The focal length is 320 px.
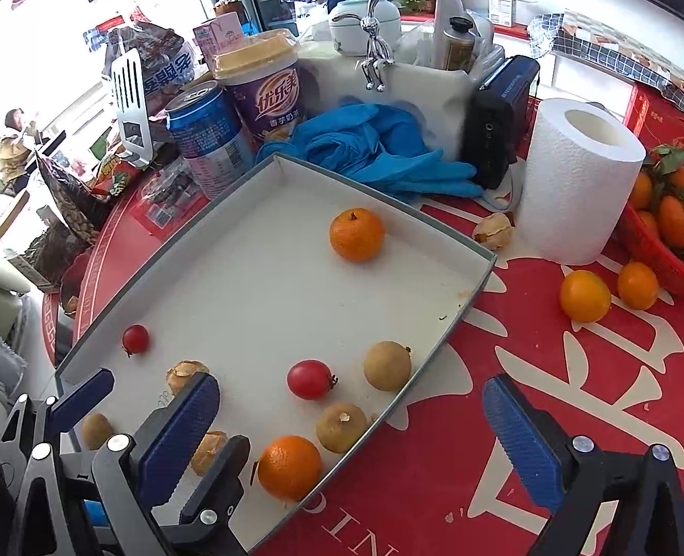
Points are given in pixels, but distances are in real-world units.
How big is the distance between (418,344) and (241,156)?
220 mm

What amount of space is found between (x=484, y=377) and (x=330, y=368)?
91mm

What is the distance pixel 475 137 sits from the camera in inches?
8.41

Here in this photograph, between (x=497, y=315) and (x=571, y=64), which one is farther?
(x=571, y=64)

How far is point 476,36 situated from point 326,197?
181 mm

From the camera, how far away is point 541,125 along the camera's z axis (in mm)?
147

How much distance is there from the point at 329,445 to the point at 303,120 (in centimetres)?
27.4

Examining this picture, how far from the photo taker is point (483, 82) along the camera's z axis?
0.196 meters

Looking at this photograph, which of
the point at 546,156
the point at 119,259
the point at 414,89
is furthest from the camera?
the point at 119,259

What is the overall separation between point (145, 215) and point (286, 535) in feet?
1.038

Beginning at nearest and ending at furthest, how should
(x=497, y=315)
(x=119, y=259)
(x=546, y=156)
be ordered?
(x=546, y=156)
(x=497, y=315)
(x=119, y=259)

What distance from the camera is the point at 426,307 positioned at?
194 millimetres

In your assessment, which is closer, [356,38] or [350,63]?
[356,38]

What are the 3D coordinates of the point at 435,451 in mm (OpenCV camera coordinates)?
(50, 93, 147)

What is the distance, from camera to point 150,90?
317 millimetres

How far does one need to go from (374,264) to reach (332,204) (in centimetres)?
6.9

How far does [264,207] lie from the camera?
0.894 ft

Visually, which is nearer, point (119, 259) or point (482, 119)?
point (482, 119)

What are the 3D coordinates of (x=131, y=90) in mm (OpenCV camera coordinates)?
(-229, -203, 244)

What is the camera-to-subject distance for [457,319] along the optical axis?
160mm

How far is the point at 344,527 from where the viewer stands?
0.432 feet

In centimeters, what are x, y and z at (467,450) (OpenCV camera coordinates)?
(6.7, 9.3, 14.4)

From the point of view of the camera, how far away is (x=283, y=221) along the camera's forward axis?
0.259 metres
